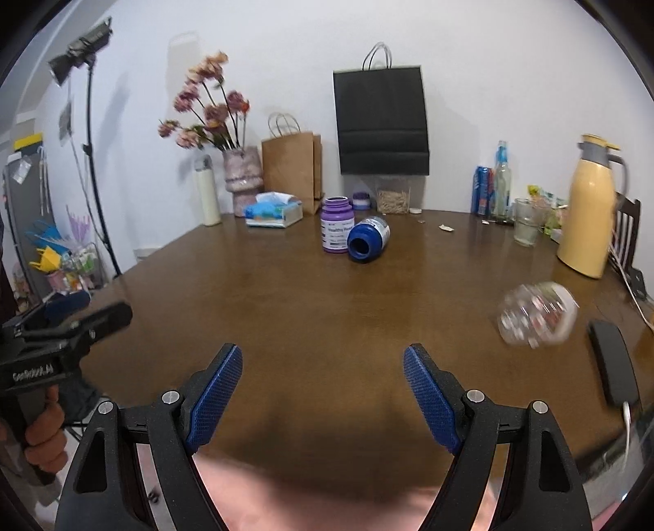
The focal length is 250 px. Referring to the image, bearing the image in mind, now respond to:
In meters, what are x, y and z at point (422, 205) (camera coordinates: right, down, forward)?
(0.334, -0.241, 0.766)

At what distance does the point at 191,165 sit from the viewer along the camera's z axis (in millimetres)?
866

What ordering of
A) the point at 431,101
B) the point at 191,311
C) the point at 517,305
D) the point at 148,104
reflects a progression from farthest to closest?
the point at 148,104, the point at 431,101, the point at 191,311, the point at 517,305

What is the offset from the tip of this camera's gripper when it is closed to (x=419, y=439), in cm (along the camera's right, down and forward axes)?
(7.3, 8.7, 2.2)

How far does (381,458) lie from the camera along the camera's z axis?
143mm

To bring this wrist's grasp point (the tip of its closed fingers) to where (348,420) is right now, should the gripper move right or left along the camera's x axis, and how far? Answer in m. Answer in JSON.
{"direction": "right", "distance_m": 0.020}

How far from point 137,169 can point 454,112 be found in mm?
1394

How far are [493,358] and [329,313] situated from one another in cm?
20.1

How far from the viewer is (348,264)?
0.428m

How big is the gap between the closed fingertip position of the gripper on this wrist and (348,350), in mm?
129

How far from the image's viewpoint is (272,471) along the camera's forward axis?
0.139m

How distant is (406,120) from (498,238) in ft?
1.259

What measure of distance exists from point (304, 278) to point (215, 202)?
534mm

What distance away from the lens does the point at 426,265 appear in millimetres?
404

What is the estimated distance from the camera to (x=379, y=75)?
49.8 cm

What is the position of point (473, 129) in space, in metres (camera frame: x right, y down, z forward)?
(0.486, -0.474, 0.593)

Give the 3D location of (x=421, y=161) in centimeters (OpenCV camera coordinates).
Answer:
(26.2, -30.8, 57.8)

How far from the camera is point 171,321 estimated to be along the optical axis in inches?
12.14

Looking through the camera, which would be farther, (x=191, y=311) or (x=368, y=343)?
(x=191, y=311)

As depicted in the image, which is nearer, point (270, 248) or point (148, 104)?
point (270, 248)

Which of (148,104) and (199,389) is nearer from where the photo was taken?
(199,389)

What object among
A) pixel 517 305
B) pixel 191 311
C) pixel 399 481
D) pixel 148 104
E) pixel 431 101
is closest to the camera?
pixel 399 481

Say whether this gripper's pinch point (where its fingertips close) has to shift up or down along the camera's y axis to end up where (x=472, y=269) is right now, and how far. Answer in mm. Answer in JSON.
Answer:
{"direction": "up", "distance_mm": 50}

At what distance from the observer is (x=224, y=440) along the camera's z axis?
0.160 m

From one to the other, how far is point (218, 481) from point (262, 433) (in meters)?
0.056

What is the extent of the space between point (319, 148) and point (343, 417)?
0.744m

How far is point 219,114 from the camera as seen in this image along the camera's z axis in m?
0.570
